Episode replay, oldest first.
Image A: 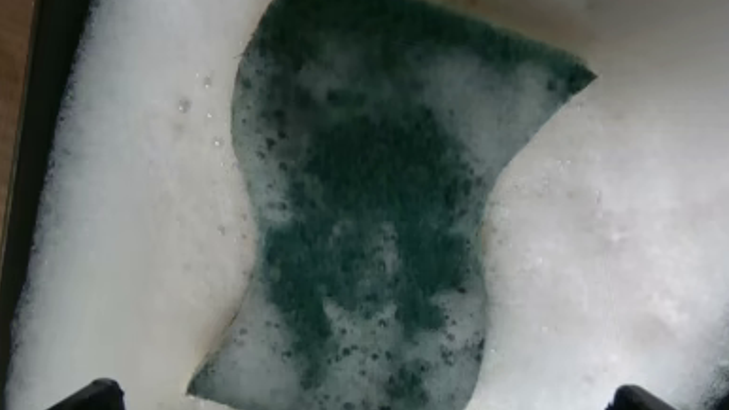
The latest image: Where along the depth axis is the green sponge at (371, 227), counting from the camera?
approx. 15 cm
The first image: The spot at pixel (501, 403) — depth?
approx. 18 cm
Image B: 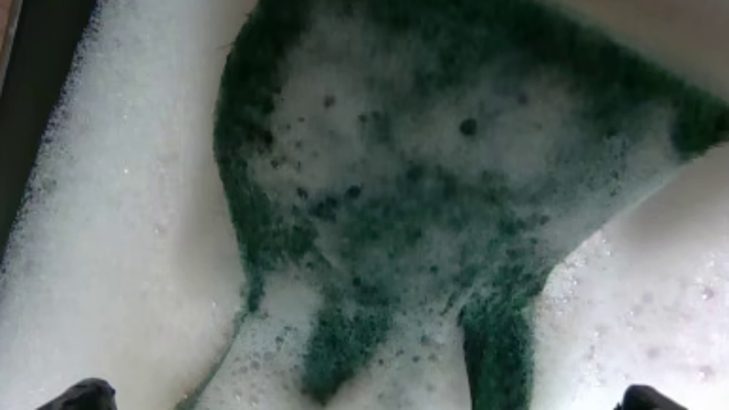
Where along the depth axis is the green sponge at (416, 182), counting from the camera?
approx. 11 cm
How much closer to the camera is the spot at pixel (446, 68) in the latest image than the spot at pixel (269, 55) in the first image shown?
5 cm
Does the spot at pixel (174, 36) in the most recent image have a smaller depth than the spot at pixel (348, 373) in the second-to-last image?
yes
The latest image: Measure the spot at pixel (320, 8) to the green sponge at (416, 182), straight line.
approx. 3 cm
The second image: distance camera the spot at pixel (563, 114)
approx. 10 cm
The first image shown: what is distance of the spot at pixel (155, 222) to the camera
approx. 17 cm
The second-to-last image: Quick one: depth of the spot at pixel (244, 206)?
approx. 17 cm
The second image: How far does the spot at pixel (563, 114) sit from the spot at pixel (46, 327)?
approx. 14 cm
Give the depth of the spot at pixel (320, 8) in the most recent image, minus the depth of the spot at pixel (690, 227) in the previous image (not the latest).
-6 cm
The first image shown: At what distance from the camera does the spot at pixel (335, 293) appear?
approx. 16 cm
